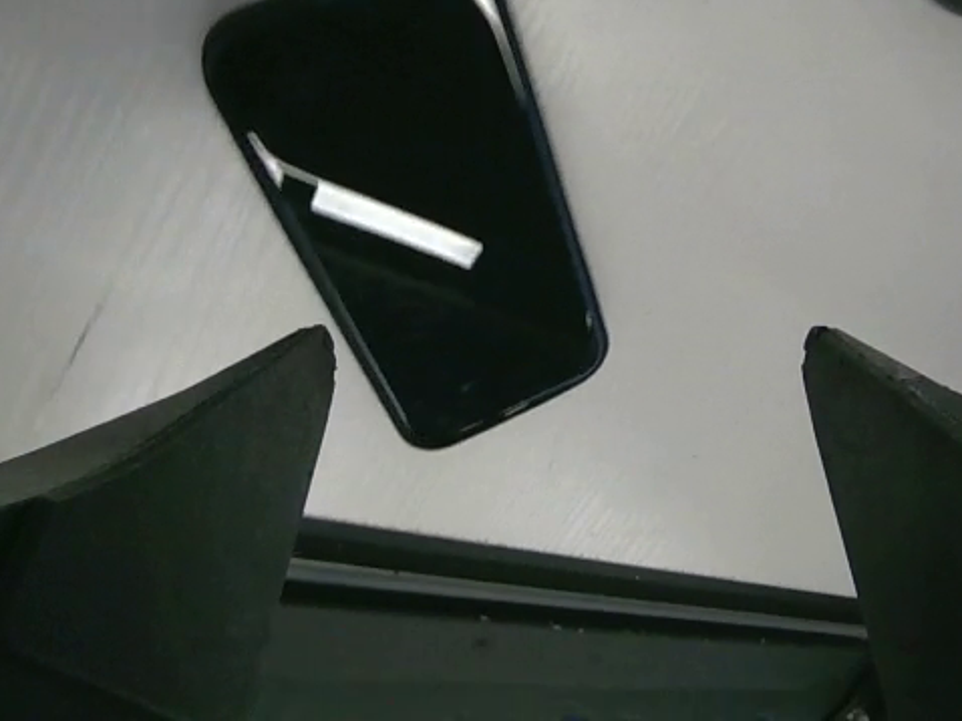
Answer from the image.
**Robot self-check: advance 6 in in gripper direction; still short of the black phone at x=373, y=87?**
no

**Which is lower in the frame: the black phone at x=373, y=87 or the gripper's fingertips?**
the gripper's fingertips

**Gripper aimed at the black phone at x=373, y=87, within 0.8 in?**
no

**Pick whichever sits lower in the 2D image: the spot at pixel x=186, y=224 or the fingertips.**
the fingertips

